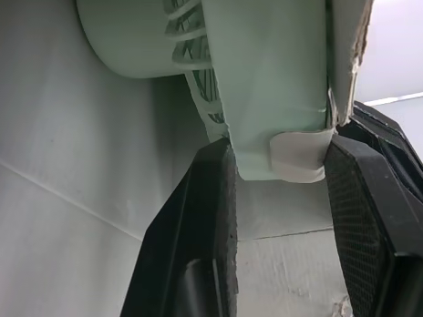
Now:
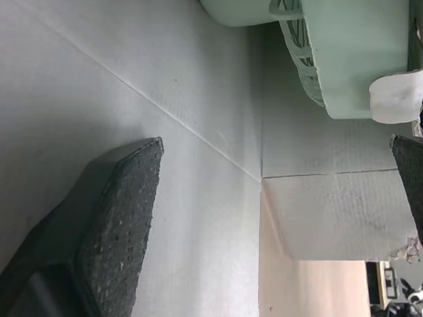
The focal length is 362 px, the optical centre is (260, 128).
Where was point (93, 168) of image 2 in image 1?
on the gripper
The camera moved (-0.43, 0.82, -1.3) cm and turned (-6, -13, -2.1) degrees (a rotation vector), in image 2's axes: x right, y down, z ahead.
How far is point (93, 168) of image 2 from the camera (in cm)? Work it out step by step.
Match in image 1: it moves with the camera, so can't triangulate
Estimated depth: about 7.5 cm
